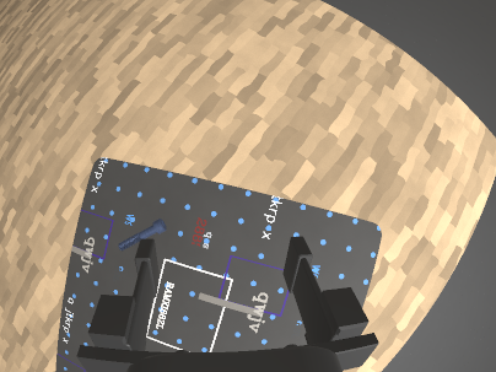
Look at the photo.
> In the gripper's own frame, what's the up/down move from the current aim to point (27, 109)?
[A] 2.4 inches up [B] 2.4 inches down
[A]
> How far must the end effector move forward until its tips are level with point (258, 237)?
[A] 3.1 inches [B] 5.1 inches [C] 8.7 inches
[A]
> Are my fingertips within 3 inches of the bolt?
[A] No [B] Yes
[A]
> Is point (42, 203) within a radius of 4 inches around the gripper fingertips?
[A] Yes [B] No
[B]
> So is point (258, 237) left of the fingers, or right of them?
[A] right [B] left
[A]
